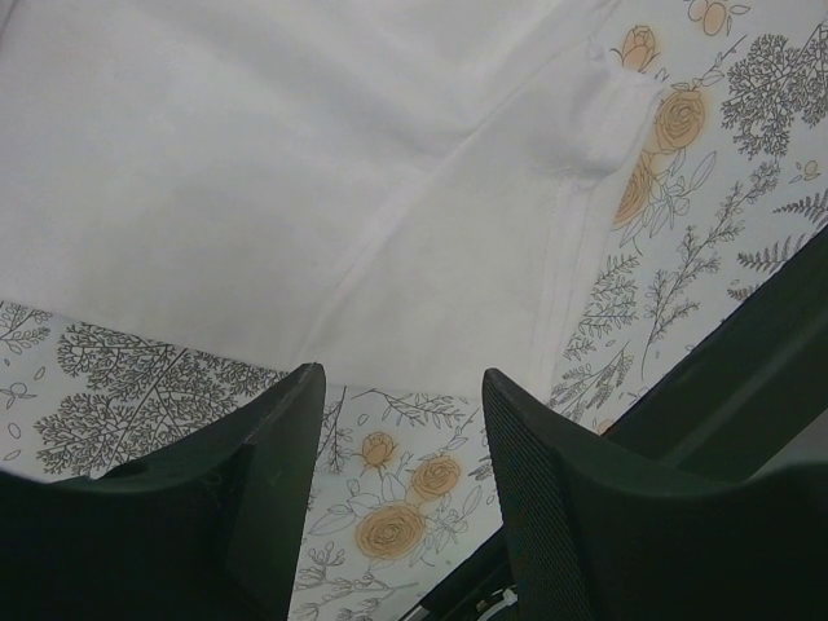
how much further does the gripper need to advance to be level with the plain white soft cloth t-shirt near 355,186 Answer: Estimated 92 mm.
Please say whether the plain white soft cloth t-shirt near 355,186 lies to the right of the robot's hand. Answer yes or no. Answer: No.
